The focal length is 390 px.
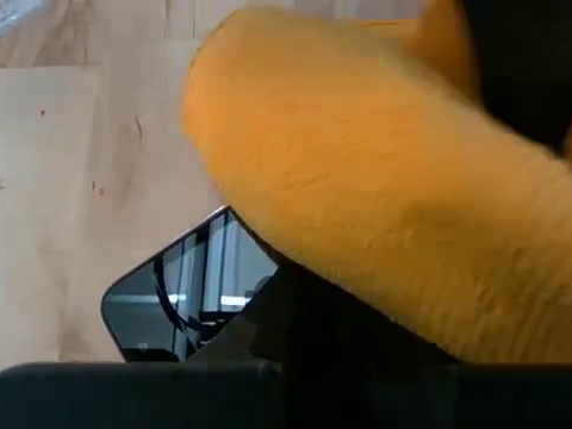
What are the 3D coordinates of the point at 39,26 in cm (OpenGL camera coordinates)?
(-8.3, 6.3, -12.5)

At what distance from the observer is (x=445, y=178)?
0.07m

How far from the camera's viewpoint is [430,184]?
0.239 feet

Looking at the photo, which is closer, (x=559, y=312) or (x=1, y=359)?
(x=559, y=312)

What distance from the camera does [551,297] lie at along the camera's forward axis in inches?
2.70

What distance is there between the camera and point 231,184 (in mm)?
83

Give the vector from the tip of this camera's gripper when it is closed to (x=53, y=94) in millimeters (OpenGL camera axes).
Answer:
(-80, 59, -10)

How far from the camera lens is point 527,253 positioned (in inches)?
2.70

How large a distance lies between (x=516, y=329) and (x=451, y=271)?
15mm

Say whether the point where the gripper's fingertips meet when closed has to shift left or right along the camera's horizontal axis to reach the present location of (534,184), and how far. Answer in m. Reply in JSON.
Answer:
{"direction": "right", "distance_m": 0.039}

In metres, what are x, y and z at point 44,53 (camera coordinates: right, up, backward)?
(-0.080, 0.053, -0.123)

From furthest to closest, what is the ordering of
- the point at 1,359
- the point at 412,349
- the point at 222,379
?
the point at 1,359, the point at 412,349, the point at 222,379

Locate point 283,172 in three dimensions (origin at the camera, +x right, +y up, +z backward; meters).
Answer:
(-0.001, 0.009, -0.079)

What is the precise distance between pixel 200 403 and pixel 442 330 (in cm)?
5.4

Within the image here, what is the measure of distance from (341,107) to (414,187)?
2.2 centimetres

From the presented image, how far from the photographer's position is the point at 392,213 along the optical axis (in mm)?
74

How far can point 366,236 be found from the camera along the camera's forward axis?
0.07 metres

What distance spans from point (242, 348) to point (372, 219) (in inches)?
1.34

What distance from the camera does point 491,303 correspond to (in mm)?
72

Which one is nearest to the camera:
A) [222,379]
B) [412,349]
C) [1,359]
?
[222,379]

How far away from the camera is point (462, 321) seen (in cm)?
7.3

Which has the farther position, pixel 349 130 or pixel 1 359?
pixel 1 359

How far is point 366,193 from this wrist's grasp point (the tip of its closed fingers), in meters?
0.04

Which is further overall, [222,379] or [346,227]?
[346,227]

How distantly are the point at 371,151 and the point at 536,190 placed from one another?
29 mm
